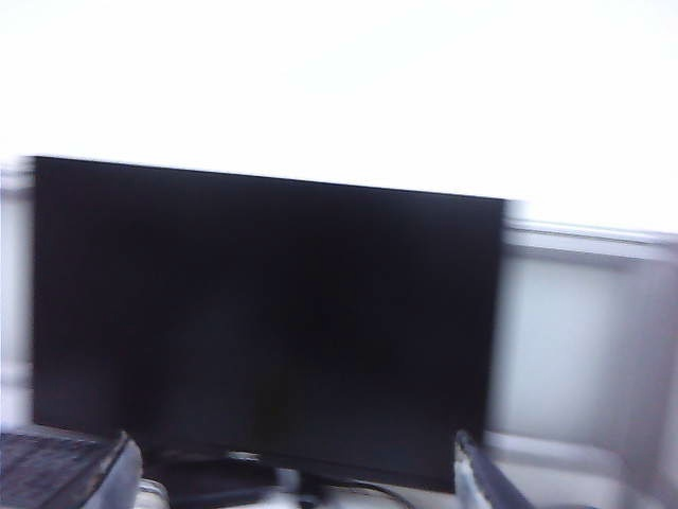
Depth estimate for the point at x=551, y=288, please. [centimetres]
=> 62.9 cm
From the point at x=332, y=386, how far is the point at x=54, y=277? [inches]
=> 13.2 in
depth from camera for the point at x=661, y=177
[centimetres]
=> 59.3 cm
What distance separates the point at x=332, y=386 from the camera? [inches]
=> 20.4 in
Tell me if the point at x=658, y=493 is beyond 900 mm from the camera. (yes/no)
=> no
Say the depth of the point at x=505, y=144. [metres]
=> 0.602 m
